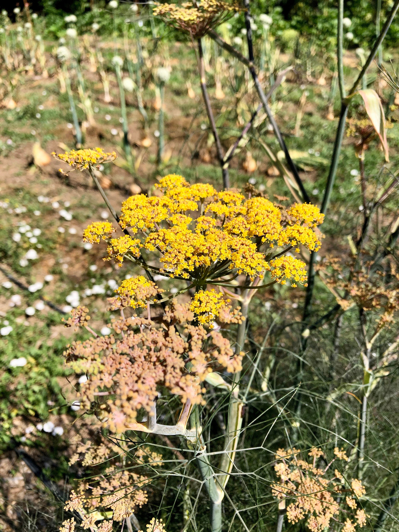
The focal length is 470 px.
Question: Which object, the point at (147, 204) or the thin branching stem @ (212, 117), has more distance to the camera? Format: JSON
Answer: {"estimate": "thin branching stem @ (212, 117)"}

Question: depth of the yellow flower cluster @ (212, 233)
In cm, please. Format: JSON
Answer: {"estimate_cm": 20.5}

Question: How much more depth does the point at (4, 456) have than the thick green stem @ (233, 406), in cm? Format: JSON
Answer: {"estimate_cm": 14.7}

